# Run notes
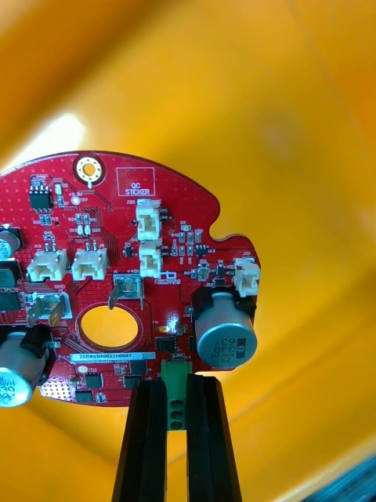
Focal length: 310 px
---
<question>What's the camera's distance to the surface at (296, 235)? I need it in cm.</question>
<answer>roughly 20.7 centimeters</answer>
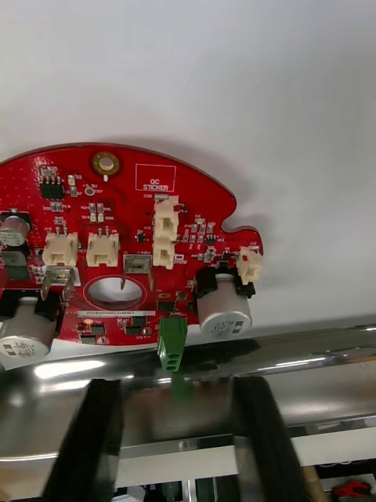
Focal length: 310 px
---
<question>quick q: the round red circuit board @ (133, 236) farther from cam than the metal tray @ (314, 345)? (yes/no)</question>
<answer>no</answer>
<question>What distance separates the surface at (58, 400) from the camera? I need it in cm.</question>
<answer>roughly 13.0 centimeters</answer>
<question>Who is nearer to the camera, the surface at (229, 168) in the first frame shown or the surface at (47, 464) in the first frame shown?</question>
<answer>the surface at (229, 168) in the first frame shown</answer>
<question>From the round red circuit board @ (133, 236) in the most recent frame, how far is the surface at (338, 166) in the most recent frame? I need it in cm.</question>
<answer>roughly 6.4 centimeters</answer>
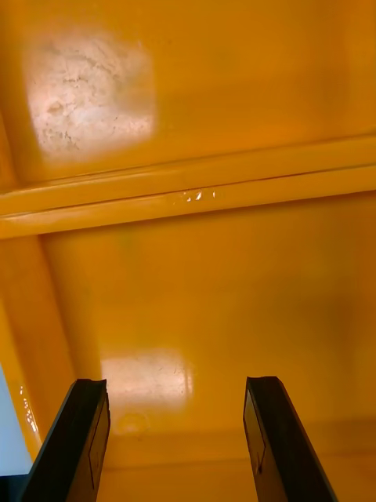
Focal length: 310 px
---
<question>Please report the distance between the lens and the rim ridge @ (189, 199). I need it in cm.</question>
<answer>roughly 19.4 centimeters</answer>
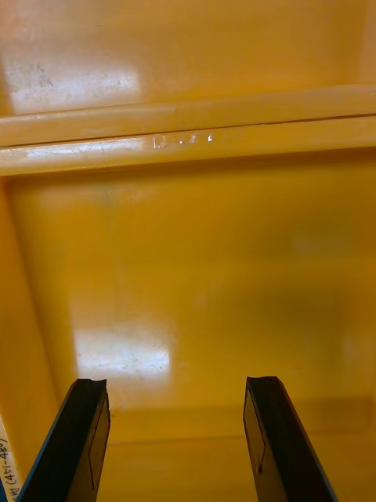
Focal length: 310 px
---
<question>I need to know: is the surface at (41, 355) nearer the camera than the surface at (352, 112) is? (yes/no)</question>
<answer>no</answer>
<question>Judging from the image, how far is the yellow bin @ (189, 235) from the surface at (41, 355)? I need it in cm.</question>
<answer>roughly 17.3 centimeters</answer>
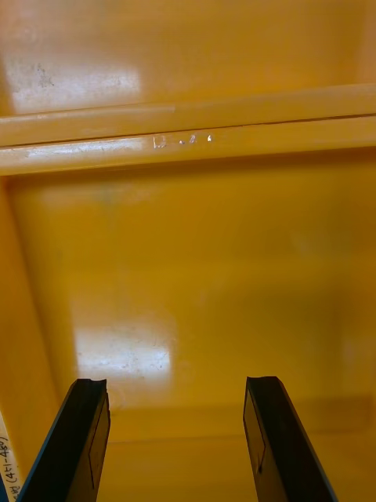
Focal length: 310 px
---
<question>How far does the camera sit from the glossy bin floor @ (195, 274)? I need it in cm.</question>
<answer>roughly 25.6 centimeters</answer>
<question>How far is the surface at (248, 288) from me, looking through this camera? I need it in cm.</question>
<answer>roughly 25.8 centimeters</answer>
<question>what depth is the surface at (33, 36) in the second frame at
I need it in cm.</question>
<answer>roughly 6.8 centimeters</answer>
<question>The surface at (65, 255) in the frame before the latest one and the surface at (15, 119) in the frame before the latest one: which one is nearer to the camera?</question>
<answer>the surface at (15, 119) in the frame before the latest one</answer>
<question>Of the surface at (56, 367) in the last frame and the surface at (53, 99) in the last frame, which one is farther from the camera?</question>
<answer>the surface at (56, 367) in the last frame</answer>
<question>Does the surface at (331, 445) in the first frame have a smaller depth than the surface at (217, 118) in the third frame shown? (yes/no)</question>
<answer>yes</answer>
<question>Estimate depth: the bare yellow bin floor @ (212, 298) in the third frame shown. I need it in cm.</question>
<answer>roughly 27.8 centimeters</answer>
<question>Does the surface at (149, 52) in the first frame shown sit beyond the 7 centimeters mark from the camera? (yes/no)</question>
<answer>yes</answer>
